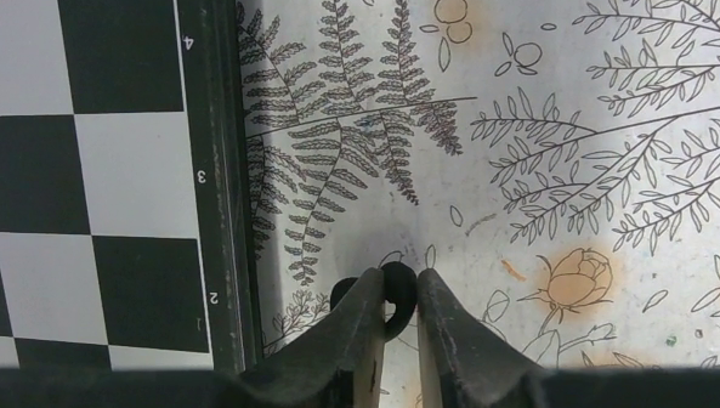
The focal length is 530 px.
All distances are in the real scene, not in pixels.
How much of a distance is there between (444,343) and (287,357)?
0.027 m

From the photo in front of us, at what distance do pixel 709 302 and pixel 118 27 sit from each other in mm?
178

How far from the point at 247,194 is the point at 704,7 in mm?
130

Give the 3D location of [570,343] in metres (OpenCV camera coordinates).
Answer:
(0.062, 0.041, 0.149)

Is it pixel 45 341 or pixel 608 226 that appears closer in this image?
pixel 608 226

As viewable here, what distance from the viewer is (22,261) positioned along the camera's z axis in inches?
6.75

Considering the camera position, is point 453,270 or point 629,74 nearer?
point 629,74

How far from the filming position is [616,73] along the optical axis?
13.3 centimetres

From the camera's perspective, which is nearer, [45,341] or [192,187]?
[192,187]

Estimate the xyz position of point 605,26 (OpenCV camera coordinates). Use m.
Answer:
(0.064, -0.046, 0.132)

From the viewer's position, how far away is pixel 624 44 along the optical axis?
13.1 cm

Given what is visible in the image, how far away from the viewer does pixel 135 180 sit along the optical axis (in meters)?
0.155

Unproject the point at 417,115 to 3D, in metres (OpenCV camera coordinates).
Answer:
(0.017, -0.025, 0.150)

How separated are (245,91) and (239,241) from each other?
0.153ft

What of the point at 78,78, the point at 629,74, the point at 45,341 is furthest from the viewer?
the point at 45,341

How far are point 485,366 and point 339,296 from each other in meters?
0.091

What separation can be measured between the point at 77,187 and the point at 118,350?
52 mm

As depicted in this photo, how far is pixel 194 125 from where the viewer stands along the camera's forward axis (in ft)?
0.481

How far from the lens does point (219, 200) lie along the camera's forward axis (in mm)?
147

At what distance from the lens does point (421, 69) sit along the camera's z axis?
147mm

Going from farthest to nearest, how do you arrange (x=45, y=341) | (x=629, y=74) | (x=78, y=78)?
1. (x=45, y=341)
2. (x=78, y=78)
3. (x=629, y=74)

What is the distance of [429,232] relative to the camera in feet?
0.508

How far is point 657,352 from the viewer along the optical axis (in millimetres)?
142
